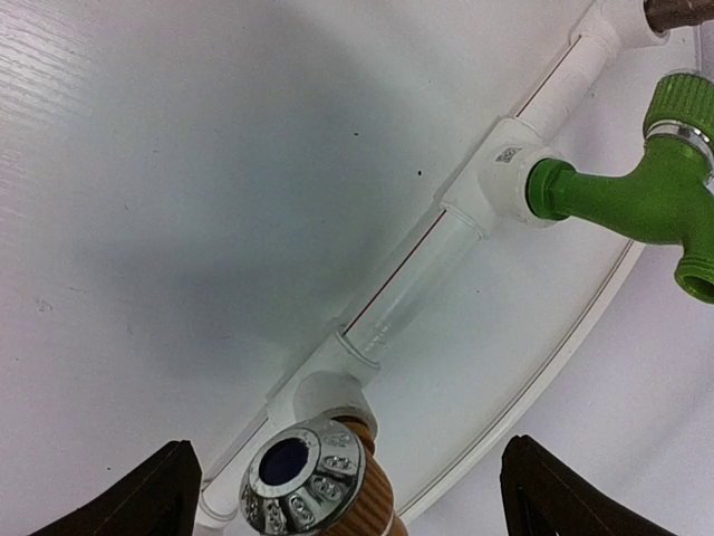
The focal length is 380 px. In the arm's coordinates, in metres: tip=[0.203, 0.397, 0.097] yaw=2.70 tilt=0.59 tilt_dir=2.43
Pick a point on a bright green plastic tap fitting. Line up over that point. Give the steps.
Bright green plastic tap fitting: pixel (661, 203)
Spot straight below the gripper: (357, 461)
Offset right in the image: about 0.109 m
Offset up in the image: about 0.057 m
Image right, in the arm's axes = (cos(yaw), sin(yaw)) = (cos(2.70), sin(2.70)) = (-0.904, 0.427)
Image up, in the arm's axes = (-sin(yaw), cos(yaw)) = (-0.427, -0.904)
Move = offset right * image right + offset up * image up = 0.109 * (-0.904, 0.427) + 0.057 * (-0.427, -0.904) = (-0.123, -0.005) m
Target = tip + move = (0.203, 0.397) + (-0.123, -0.005) = (0.080, 0.392) m
Length of the move = sqrt((-0.123)^2 + (-0.005)^2) = 0.123 m
Lined up already (within 0.02 m)? 0.123 >= 0.02, so no
